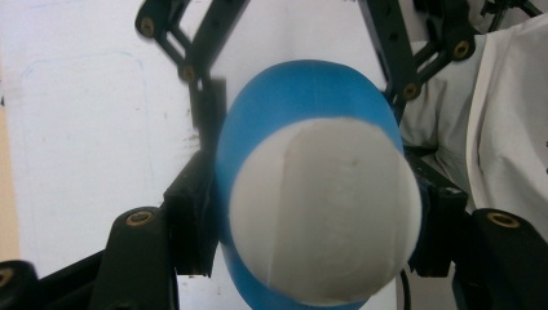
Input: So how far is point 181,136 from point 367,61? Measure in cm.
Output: Approximately 24.6 cm.
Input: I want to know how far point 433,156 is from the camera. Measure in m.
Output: Approximately 0.486 m.
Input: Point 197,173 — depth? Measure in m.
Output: Approximately 0.084 m.
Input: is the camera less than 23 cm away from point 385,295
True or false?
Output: False.
